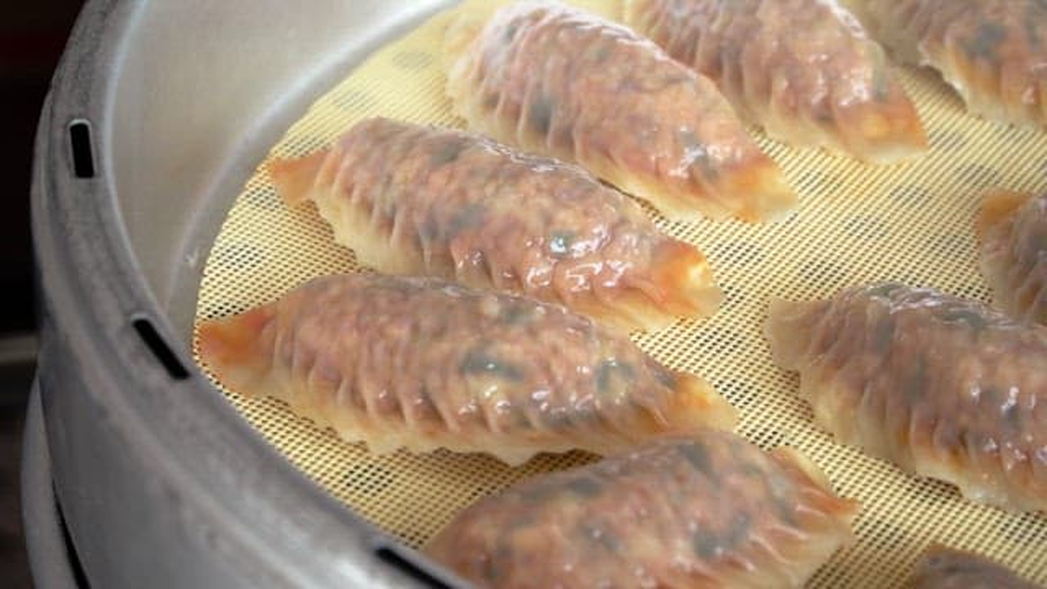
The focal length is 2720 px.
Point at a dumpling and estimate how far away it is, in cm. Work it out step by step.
Location: (453, 368)
Endpoints: (198, 334), (733, 413)
Size in pixels = √((733 - 198)² + (413 - 334)²) = 541 px
Real size ≈ 9.5 cm
Depth = focal length × real size / size in pixels = 2720 × 9.5 / 541 = 47.8 cm
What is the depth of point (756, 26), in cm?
54.9
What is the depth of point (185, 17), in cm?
50.4
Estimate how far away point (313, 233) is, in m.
0.52
